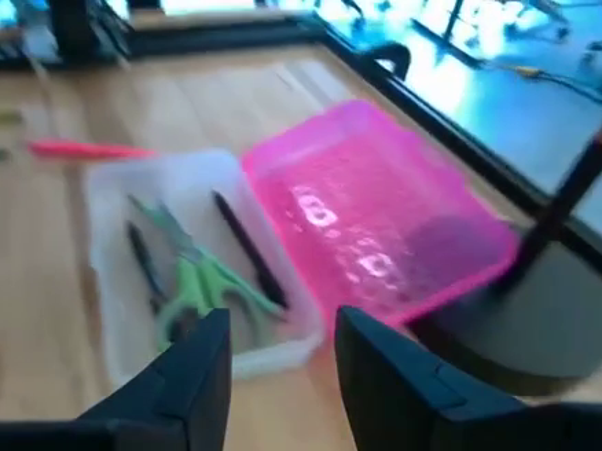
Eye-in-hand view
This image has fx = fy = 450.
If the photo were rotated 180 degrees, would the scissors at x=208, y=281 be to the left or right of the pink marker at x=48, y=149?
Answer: left
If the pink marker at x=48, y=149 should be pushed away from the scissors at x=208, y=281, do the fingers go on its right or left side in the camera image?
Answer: right
